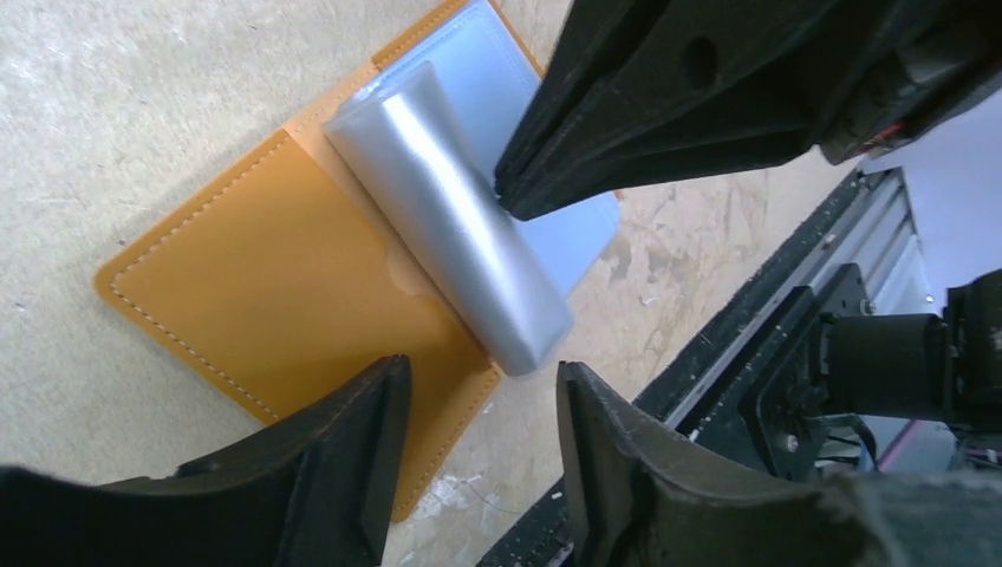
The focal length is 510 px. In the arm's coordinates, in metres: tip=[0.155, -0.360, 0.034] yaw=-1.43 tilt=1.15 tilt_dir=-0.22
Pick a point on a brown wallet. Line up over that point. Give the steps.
Brown wallet: pixel (273, 282)
Spot straight below the gripper: (443, 370)
Gap right in the image ≈ -0.054 m
Gap up in the image ≈ 0.022 m
Image right, in the arm's axes = (cos(yaw), sin(yaw)) = (cos(-1.43), sin(-1.43)) = (0.140, -0.990)
Image up, in the arm's axes = (-sin(yaw), cos(yaw)) = (0.990, 0.140)
Move = gap right × image right + gap up × image up = -0.054 × (0.140, -0.990) + 0.022 × (0.990, 0.140) = (0.014, 0.057) m
Goal = tip + move = (0.155, -0.360) + (0.014, 0.057) = (0.169, -0.303) m
Length of the move = √(0.014² + 0.057²) = 0.059 m
Lined up already (within 0.02 m)? 0.059 ≥ 0.02, so no
